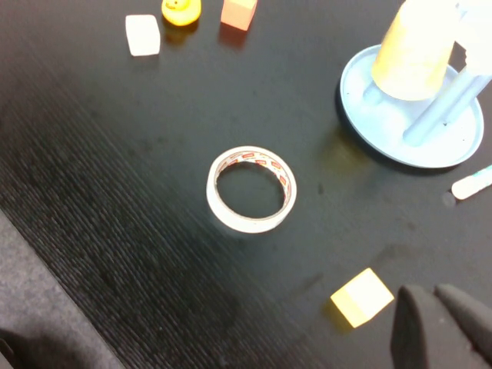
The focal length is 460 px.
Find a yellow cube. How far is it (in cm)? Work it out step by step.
Location: (360, 296)
Edge pixels: (343, 313), (382, 282)
Size in the image = √((382 − 343)² + (313 − 282)²) = 50 px
Physical size ≈ 4.7 cm
Depth = focal length × physical size ÷ size in the image = 460 × 4.7 ÷ 50 = 43.2 cm
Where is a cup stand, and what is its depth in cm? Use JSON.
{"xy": [400, 147], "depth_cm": 56.6}
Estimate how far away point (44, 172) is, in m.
0.453
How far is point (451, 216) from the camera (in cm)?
53.4
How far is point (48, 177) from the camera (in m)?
0.451
